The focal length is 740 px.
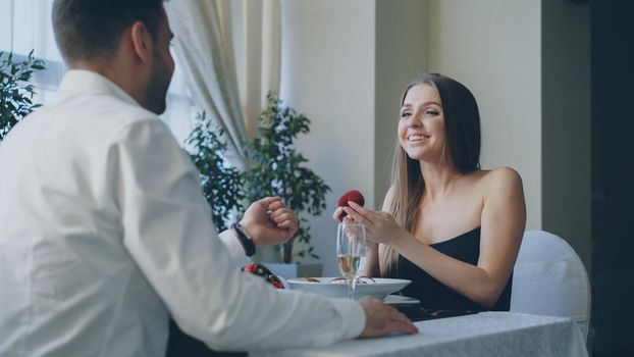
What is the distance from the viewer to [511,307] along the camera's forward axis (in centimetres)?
244

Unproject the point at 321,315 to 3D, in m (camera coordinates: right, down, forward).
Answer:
(0.01, 0.21, 1.16)

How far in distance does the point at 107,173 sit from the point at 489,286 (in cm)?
129

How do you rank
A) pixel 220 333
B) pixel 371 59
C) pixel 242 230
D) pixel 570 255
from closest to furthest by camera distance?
pixel 220 333, pixel 242 230, pixel 570 255, pixel 371 59

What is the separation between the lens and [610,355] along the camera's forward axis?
519 cm

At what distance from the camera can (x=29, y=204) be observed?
1.15 metres

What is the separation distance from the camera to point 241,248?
1.67 meters

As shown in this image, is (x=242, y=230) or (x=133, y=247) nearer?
(x=133, y=247)

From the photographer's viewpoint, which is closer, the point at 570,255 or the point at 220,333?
the point at 220,333

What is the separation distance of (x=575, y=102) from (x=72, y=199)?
4011mm

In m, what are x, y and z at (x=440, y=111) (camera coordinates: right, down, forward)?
(0.40, -0.22, 2.39)

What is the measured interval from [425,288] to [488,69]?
8.19 ft

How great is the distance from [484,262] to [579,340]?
0.55 metres

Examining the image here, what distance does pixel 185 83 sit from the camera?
4.33 metres

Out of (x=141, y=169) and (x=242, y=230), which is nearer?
(x=141, y=169)

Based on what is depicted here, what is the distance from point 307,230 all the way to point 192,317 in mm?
3311

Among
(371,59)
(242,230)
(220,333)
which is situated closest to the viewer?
(220,333)

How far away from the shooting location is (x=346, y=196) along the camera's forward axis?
1.95m

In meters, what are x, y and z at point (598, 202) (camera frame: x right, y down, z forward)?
(2.11, 0.18, 5.55)

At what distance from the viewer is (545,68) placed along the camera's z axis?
14.0 ft

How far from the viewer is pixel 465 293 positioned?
2.06 m

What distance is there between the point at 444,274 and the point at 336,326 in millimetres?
939

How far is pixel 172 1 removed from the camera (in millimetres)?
4168
